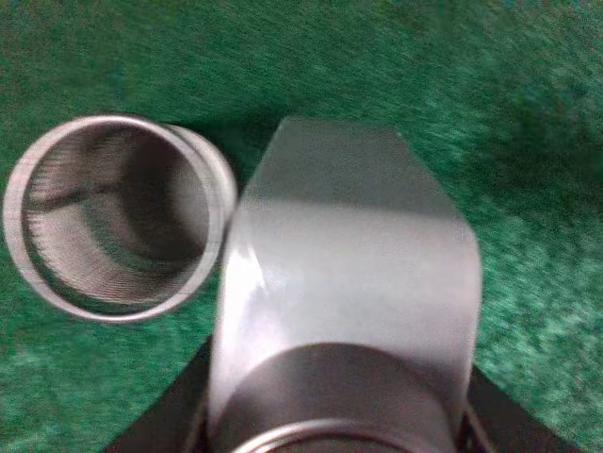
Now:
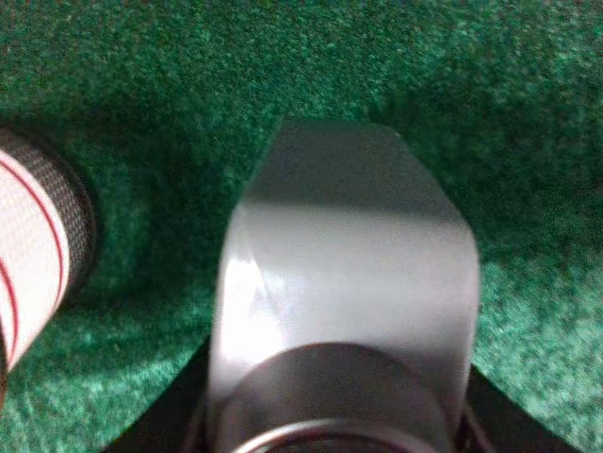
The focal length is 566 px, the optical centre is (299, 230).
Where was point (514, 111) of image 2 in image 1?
[522, 108]
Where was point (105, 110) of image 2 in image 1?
[250, 117]
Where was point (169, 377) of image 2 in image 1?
hidden
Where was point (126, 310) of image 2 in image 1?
hidden
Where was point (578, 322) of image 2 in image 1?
[583, 261]
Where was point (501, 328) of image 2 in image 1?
[526, 267]
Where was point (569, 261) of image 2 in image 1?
[572, 215]
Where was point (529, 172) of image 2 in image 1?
[537, 150]
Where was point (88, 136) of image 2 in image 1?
[238, 134]
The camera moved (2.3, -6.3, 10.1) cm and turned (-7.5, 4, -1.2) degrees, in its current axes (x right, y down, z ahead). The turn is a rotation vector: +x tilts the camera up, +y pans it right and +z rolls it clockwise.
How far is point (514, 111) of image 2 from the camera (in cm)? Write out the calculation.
Match in image 1: (522, 108)
Lens distortion: small
Corrected for the turn = (522, 108) rotated by (7.5, -4, 1.2) degrees = (488, 36)
Parallax in y = 36 - 111 = -75 px
Pixels from centre = 36 - 230 = -194 px
Depth = (focal length * move down - pixels from centre * move ahead) / parallax = (566 * (-6.3) - (-194) * 10.1) / (-75) = (-3565.8 - (-1959.4)) / (-75) = -1606.4 / (-75) = 21.4 cm
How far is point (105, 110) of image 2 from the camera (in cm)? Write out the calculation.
Match in image 1: (250, 117)
Lens distortion: small
Corrected for the turn = (250, 117) rotated by (7.5, -4, 1.2) degrees = (211, 35)
Parallax in x = 211 - 105 = 106 px
Pixels from centre = 211 - 299 = -88 px
Depth = (focal length * move right - pixels from centre * move ahead) / parallax = (566 * 2.3 - (-88) * 10.1) / 106 = (1301.8 - (-888.8)) / 106 = 2190.6 / 106 = 20.7 cm
